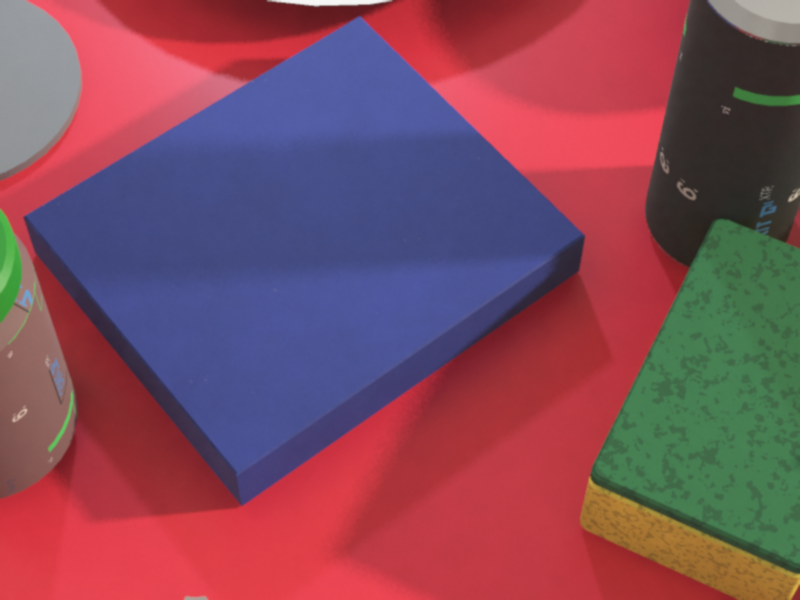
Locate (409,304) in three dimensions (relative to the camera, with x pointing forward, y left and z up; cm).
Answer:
(56.8, -0.3, -0.2)

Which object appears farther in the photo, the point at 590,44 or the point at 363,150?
the point at 590,44

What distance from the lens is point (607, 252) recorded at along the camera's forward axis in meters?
0.609

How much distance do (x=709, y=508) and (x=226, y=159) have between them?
0.697 feet

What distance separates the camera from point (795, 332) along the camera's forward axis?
544 millimetres

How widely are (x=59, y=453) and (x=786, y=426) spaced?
23.5 centimetres

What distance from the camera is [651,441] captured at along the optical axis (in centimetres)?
52.3

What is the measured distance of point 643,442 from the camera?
52.2cm

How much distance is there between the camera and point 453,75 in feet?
2.138

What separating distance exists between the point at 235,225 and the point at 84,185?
5.7cm

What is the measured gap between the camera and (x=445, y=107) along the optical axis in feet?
2.010

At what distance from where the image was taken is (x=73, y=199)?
0.590 metres

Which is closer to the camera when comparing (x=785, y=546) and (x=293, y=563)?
(x=785, y=546)

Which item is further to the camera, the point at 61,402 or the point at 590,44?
the point at 590,44

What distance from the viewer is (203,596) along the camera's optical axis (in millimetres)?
535

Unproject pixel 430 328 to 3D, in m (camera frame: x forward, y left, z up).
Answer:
(0.563, -0.010, -0.010)

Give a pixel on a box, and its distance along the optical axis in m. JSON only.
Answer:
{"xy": [303, 253], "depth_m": 0.579}

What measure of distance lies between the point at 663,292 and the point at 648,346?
0.023 meters
